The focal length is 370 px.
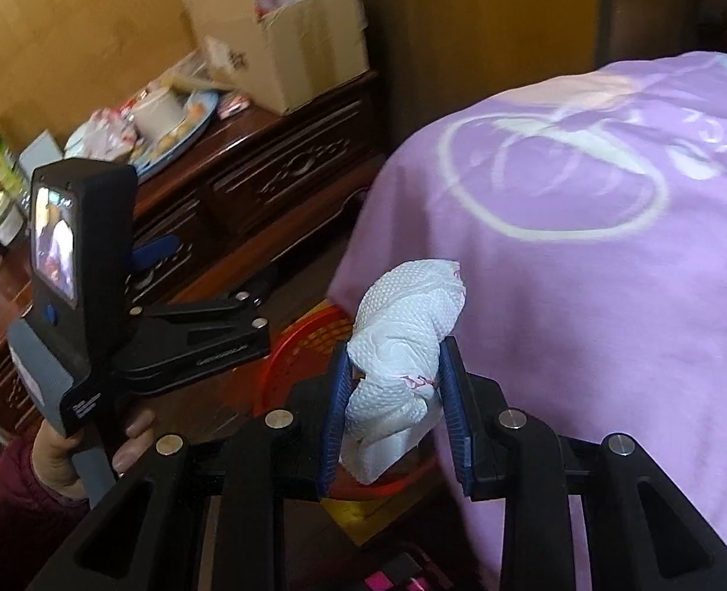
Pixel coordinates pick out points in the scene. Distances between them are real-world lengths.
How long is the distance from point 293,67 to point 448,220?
43.2 centimetres

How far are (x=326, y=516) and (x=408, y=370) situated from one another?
609 millimetres

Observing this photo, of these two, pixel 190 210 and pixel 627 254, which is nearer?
pixel 627 254

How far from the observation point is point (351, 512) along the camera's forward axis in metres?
0.43

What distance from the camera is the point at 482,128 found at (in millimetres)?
235

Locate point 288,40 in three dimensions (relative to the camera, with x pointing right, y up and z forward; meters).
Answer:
(-0.120, 0.371, 0.435)

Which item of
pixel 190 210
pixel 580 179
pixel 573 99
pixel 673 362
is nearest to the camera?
pixel 673 362

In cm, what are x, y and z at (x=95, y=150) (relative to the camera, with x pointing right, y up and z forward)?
(-48.0, 23.5, 47.6)

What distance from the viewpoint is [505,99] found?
0.26m

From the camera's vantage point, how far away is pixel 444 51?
0.48 m

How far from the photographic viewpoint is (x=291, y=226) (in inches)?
27.04

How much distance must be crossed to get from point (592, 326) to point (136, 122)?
0.78 metres

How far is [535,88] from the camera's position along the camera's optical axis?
0.26 meters

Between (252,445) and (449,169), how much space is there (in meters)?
0.20

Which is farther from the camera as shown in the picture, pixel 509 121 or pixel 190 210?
pixel 190 210

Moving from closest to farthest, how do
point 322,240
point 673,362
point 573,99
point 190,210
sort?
point 673,362 < point 573,99 < point 190,210 < point 322,240

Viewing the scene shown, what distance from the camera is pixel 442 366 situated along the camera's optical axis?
10.2 centimetres

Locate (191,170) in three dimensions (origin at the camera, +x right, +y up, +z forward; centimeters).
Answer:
(-27.2, 18.5, 49.8)

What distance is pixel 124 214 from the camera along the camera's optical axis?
12.4cm

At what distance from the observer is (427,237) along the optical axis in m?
0.22

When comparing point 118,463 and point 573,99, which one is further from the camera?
point 573,99

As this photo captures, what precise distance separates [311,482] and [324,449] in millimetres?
10

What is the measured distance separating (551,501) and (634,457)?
0.078 ft
